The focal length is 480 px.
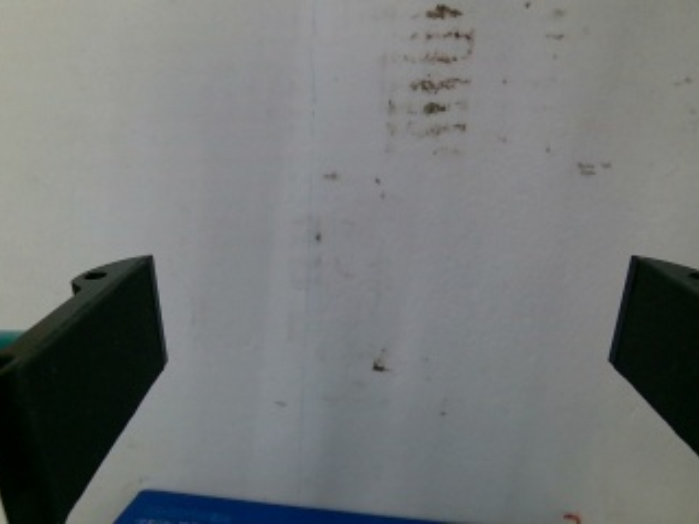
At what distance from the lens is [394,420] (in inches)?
10.07

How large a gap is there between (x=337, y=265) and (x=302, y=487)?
0.419ft

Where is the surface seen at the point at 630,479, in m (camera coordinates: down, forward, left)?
(0.116, 0.252, -0.150)

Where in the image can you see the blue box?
(265, 509)

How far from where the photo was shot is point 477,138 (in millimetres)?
235

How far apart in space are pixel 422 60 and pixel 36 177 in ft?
0.695

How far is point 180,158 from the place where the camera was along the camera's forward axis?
0.805ft

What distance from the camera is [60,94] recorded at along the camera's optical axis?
24.5 cm

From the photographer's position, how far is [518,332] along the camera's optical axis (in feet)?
0.805

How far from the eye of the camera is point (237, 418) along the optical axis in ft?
0.858

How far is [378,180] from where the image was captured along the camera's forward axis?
0.240m

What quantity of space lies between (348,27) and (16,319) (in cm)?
24.0

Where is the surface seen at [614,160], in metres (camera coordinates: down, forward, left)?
(-0.050, 0.232, -0.130)

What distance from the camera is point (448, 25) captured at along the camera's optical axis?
22.9cm

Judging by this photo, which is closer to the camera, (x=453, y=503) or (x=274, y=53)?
(x=274, y=53)

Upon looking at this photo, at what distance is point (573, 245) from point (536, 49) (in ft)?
0.320

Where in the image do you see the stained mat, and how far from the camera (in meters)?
[374, 219], 0.243 meters

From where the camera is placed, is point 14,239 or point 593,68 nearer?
point 593,68
